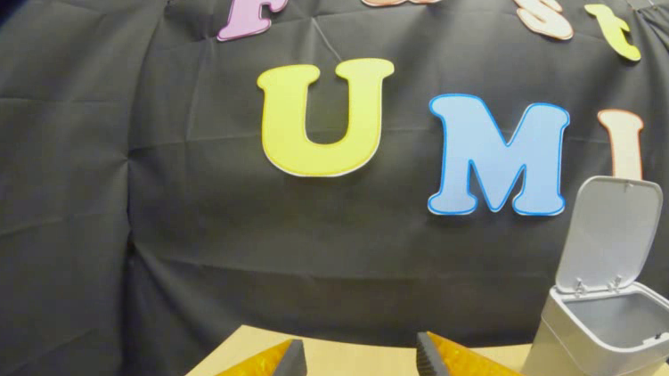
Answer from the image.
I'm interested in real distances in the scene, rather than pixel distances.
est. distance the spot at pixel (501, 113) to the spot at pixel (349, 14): 56 cm
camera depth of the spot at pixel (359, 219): 72 cm
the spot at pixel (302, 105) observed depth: 75 cm
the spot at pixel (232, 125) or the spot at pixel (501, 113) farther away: the spot at pixel (232, 125)
